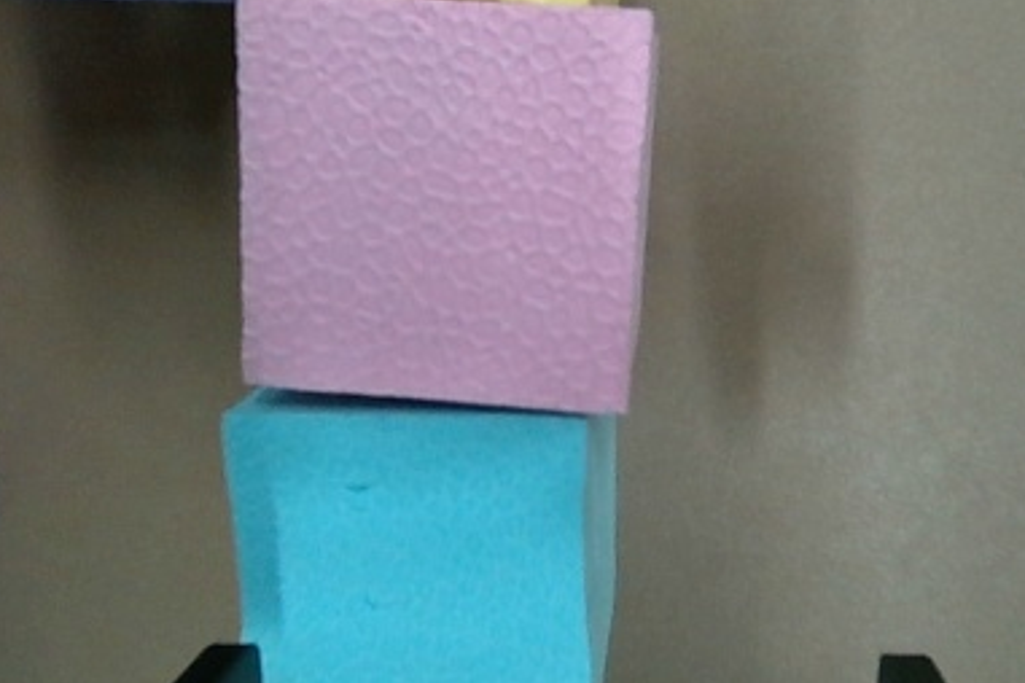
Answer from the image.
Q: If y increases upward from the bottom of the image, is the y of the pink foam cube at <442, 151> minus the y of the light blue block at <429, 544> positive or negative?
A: Positive.
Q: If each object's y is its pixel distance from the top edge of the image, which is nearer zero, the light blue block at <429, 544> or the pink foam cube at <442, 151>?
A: The pink foam cube.
